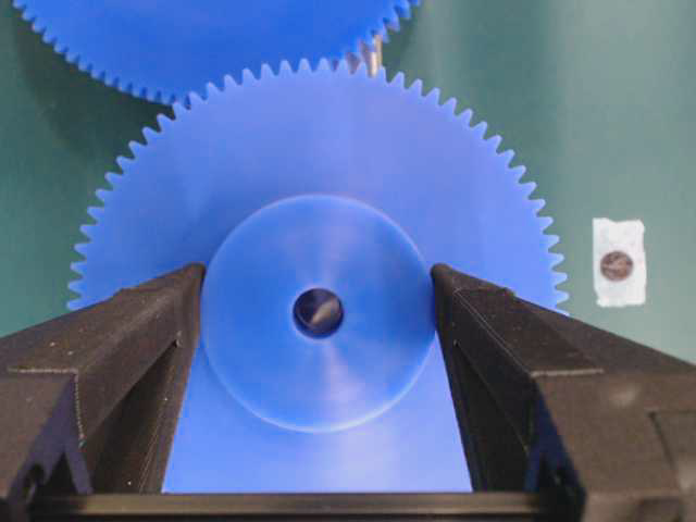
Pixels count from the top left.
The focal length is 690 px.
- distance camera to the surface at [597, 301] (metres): 0.250
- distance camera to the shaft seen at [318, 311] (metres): 0.156
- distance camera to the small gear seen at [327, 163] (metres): 0.164
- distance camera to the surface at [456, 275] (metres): 0.155
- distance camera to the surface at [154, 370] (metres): 0.138
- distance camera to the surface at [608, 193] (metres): 0.242
